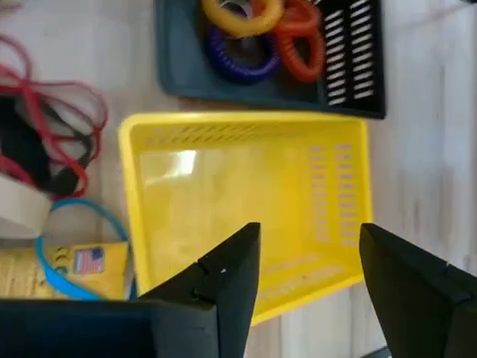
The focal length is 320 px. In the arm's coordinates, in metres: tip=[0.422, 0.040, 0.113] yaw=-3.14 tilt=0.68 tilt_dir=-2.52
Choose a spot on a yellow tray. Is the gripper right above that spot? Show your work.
Yellow tray: pixel (251, 210)
Going straight down, the gripper lands at: (193, 210)
Error right in the picture ≈ 0.043 m
Error up in the picture ≈ -0.002 m
Picture right, in the arm's axes = (cos(yaw), sin(yaw)) = (cos(-3.14), sin(-3.14)) = (-1.000, -0.002)
Picture up, in the arm's axes = (-sin(yaw), cos(yaw)) = (0.002, -1.000)
Move = error right · picture right + error up · picture up = 0.043 · (-1.000, -0.002) + (-0.002) · (0.002, -1.000) = (-0.043, 0.002) m
Target = tip + move = (0.422, 0.040) + (-0.043, 0.002) = (0.379, 0.042) m
Length of the move = √((-0.043)² + 0.002²) = 0.043 m
Lined up (within 0.02 m)? 0.043 ≥ 0.02, so no
